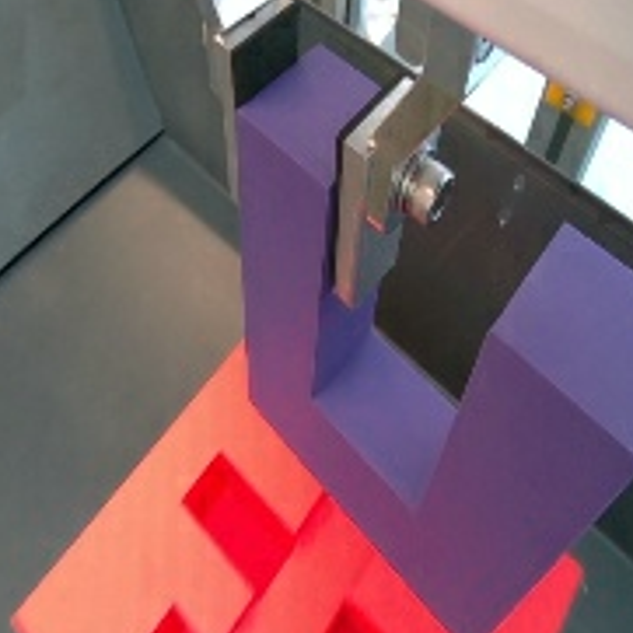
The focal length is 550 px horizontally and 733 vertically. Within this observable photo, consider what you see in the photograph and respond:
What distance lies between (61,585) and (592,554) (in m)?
0.341

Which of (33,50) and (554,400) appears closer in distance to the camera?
(554,400)

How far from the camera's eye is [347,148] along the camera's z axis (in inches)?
4.63

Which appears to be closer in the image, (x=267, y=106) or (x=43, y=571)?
(x=267, y=106)

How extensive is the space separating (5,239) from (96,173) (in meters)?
0.093

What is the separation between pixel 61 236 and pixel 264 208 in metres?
0.397

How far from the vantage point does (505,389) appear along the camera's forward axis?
11.3 centimetres

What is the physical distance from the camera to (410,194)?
0.387 feet

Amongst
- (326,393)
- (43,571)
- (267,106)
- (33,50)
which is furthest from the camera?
(33,50)

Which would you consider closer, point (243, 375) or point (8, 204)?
point (243, 375)

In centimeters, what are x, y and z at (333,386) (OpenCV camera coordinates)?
(0.5, 1.7, 17.9)

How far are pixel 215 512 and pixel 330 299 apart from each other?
25.0 centimetres

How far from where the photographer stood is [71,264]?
1.519 feet

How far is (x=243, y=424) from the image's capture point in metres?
0.347

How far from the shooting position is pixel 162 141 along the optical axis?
0.536 metres

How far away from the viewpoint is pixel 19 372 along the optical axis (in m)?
0.413

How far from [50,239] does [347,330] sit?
39.5 centimetres

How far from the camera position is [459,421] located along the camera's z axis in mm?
126

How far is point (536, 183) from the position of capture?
0.330m

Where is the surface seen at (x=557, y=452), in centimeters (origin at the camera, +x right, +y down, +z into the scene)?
(4.8, 2.0, 11.1)

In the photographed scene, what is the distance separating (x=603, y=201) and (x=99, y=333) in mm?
360

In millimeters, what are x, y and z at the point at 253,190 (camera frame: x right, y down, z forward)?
(-17, -25, 145)

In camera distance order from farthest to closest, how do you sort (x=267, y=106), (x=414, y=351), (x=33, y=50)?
(x=33, y=50) → (x=414, y=351) → (x=267, y=106)
